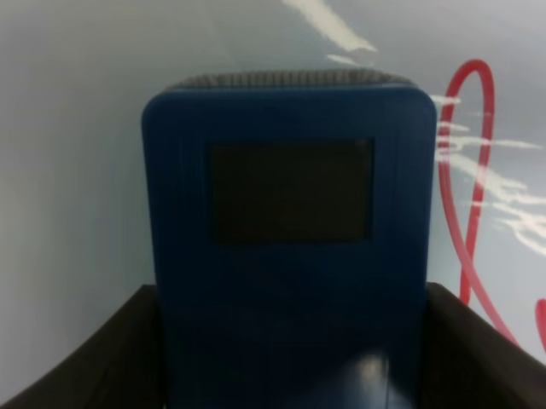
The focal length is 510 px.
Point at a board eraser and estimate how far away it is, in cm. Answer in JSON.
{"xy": [290, 231], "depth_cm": 10.7}
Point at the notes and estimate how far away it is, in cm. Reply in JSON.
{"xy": [475, 215], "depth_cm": 13.9}
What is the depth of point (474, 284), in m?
0.144
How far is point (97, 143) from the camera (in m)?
0.137
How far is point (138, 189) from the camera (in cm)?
14.0
